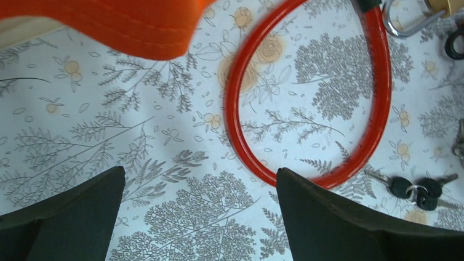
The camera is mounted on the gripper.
Q1. How much does the wrist need to advance for the fingertips to be even with the key at pixel (397, 183)?
A) 6 centimetres B) 4 centimetres
A1. A

Q2. How far is the brass padlock at pixel (450, 5) from my fingertips?
A) 31 centimetres B) 64 centimetres C) 45 centimetres
A2. A

Q3. Where is the key at pixel (397, 183) left-right relative to the gripper fingers, and how far?
A) 21 centimetres to the right B) 21 centimetres to the left
A3. A

